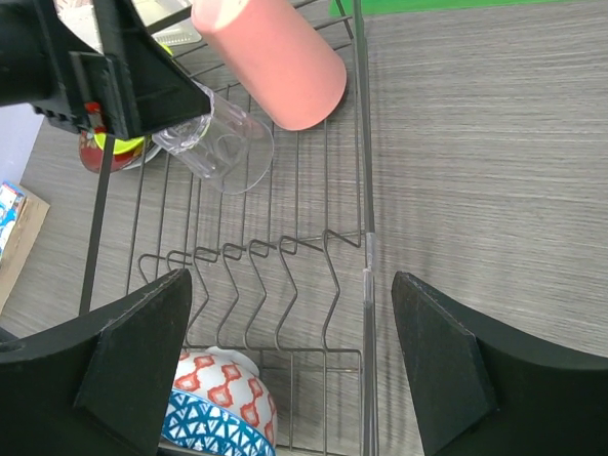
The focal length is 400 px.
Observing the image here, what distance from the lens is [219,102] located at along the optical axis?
1.119ft

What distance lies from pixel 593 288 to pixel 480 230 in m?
0.080

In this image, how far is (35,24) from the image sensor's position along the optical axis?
233mm

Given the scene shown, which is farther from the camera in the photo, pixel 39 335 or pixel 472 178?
pixel 472 178

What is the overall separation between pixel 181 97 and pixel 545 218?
10.83 inches

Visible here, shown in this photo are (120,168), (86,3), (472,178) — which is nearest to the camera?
(472,178)

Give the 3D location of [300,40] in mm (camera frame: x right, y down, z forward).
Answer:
(-2, -145, 311)

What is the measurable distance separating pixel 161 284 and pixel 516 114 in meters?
0.307

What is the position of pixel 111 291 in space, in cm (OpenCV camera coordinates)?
(-23.8, 7.8, 48.7)

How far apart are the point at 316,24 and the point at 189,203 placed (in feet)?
0.803

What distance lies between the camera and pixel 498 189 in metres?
0.310

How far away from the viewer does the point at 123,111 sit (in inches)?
9.79

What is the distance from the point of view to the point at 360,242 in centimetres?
33.4

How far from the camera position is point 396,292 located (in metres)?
0.147

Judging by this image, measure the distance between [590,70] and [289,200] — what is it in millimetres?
263

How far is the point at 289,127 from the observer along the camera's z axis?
0.384 meters

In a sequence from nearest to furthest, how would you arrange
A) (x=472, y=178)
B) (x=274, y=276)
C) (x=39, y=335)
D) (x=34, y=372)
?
(x=34, y=372) → (x=39, y=335) → (x=472, y=178) → (x=274, y=276)

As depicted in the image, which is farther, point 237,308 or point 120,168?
point 120,168

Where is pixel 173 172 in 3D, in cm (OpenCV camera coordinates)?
(-16.0, -6.8, 49.0)

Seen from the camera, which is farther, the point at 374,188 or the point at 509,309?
the point at 374,188

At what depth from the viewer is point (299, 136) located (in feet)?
1.355

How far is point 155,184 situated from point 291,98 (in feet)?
0.796

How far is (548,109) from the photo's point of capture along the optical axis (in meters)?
0.308
